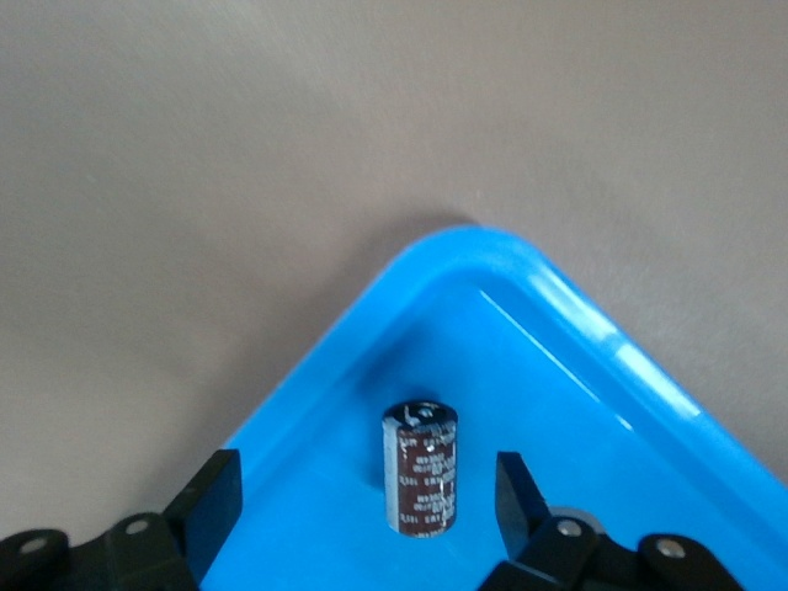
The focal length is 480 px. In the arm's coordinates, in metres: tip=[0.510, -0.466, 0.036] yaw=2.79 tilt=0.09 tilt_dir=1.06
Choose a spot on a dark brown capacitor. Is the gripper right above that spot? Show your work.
Dark brown capacitor: pixel (422, 468)
Where the gripper would land: (375, 427)
Offset right in the image ≈ 0.020 m
Offset up in the image ≈ -0.002 m
Image right, in the arm's axes = (cos(yaw), sin(yaw)) = (cos(2.79), sin(2.79)) = (-0.939, 0.344)
Image up, in the arm's axes = (-sin(yaw), cos(yaw)) = (-0.344, -0.939)
Move = offset right × image right + offset up × image up = 0.020 × (-0.939, 0.344) + (-0.002) × (-0.344, -0.939) = (-0.018, 0.009) m
Target = tip + move = (0.510, -0.466) + (-0.018, 0.009) = (0.492, -0.457) m
Distance to move = √((-0.018)² + 0.009²) = 0.02012 m
Lined up (within 0.02 m)? 0.02012 ≥ 0.02, so no
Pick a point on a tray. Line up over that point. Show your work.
Tray: pixel (542, 296)
Where the gripper would land: (375, 427)
Offset right in the image ≈ 0.061 m
Offset up in the image ≈ 0.062 m
Image right, in the arm's axes = (cos(yaw), sin(yaw)) = (cos(2.79), sin(2.79)) = (-0.939, 0.344)
Image up, in the arm's axes = (-sin(yaw), cos(yaw)) = (-0.344, -0.939)
Move = offset right × image right + offset up × image up = 0.061 × (-0.939, 0.344) + 0.062 × (-0.344, -0.939) = (-0.079, -0.037) m
Target = tip + move = (0.510, -0.466) + (-0.079, -0.037) = (0.431, -0.503) m
Distance to move = √((-0.079)² + (-0.037)²) = 0.087 m
Lined up already (within 0.02 m)? 0.087 ≥ 0.02, so no
